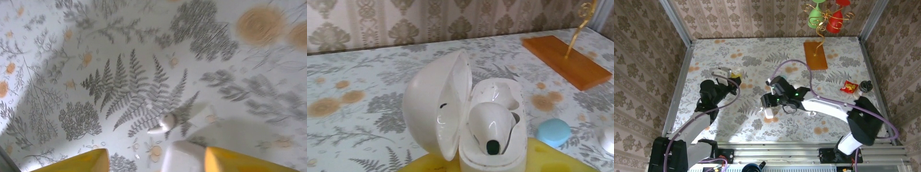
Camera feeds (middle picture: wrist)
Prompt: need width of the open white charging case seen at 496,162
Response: 4 centimeters.

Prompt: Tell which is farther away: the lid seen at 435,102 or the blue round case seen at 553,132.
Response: The blue round case.

